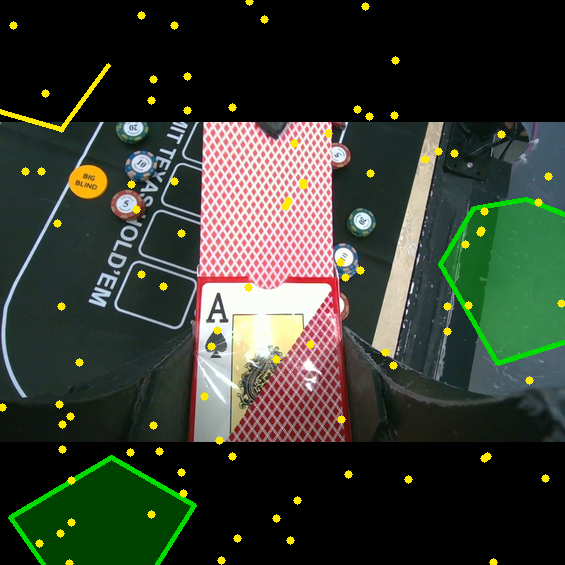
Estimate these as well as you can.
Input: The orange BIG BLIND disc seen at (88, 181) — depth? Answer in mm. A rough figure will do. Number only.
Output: 396
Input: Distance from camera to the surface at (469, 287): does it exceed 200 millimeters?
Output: Yes
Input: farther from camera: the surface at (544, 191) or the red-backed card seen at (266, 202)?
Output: surface at (544, 191)
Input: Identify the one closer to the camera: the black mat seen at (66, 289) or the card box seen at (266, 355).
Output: card box
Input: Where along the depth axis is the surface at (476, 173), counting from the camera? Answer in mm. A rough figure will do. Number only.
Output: 456
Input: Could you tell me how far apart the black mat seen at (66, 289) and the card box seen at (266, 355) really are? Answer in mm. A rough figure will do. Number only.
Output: 379
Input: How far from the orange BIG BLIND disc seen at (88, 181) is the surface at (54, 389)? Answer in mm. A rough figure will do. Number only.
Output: 279
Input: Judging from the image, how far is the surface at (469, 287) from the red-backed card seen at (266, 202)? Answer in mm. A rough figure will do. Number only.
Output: 406
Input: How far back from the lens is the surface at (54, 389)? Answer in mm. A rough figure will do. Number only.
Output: 349
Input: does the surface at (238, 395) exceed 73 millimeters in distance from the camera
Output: Yes
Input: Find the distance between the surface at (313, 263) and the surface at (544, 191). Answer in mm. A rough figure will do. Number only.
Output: 550
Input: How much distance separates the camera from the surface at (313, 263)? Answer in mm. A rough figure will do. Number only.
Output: 130
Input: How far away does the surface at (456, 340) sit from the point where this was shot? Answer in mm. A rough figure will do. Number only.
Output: 406
